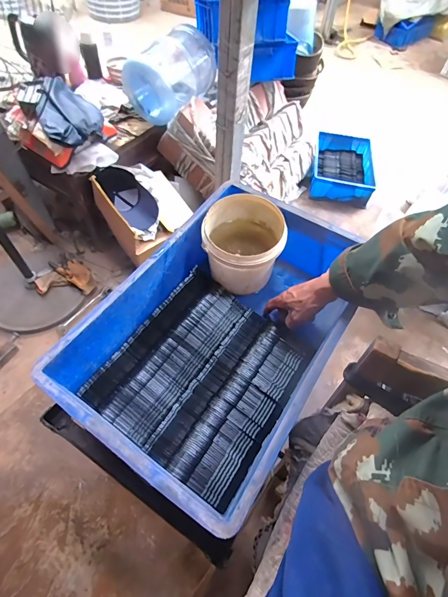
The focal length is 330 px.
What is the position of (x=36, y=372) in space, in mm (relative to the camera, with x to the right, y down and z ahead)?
(-265, 105, 462)

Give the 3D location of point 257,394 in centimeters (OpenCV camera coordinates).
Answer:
(6.0, 17.0, 57.8)

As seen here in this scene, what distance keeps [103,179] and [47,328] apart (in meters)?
0.671

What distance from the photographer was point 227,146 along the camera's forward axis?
4.149 feet

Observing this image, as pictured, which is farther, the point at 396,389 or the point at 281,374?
the point at 281,374

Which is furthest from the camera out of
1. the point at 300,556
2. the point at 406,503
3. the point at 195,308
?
the point at 195,308

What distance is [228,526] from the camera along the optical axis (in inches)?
14.49

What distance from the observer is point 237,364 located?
1.991 ft

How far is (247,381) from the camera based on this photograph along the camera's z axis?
0.586 metres

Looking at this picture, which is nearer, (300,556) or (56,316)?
(300,556)

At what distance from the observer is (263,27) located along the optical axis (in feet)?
4.707

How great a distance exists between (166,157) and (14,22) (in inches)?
36.25

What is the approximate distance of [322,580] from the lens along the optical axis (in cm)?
26.5

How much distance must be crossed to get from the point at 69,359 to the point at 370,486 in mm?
439

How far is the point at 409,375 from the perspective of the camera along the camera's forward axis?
0.396 meters

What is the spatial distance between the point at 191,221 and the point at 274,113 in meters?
1.496

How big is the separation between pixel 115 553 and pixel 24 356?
0.779m

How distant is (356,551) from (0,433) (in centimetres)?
128.7

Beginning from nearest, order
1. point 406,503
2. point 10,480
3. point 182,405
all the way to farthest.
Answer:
point 406,503 → point 182,405 → point 10,480

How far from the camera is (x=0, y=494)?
3.430 ft

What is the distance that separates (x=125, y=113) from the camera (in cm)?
156.3

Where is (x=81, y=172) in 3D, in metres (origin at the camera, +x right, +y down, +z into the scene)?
(-0.568, -0.502, 1.301)

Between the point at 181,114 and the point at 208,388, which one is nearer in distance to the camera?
the point at 208,388
